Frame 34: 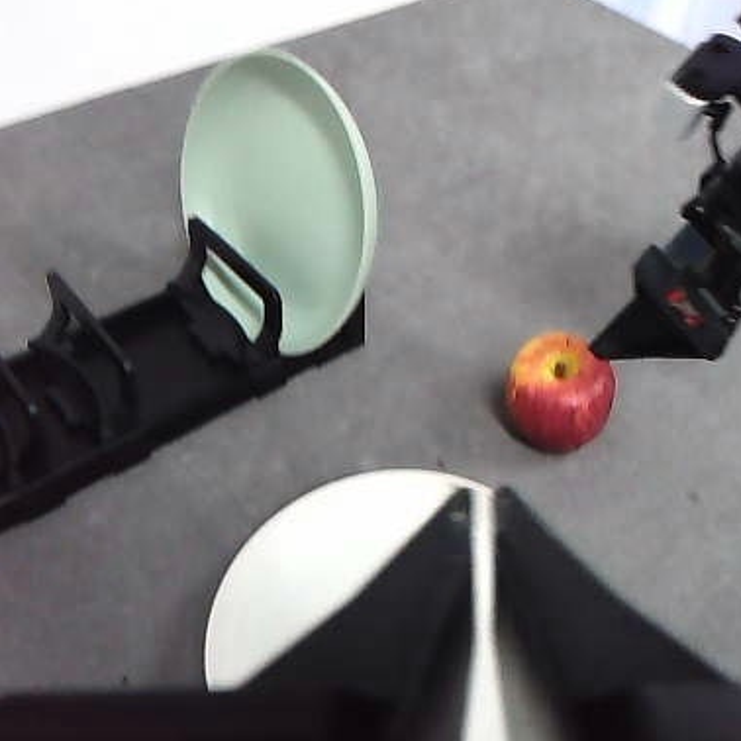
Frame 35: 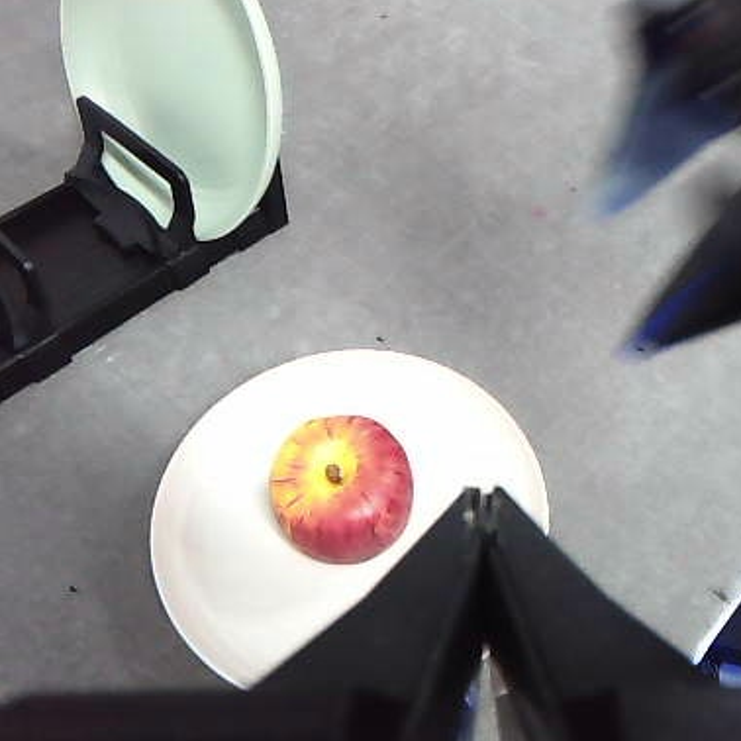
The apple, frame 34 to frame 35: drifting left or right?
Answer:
Left
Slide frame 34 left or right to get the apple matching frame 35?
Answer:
Left
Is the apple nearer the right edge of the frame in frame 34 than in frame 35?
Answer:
Yes
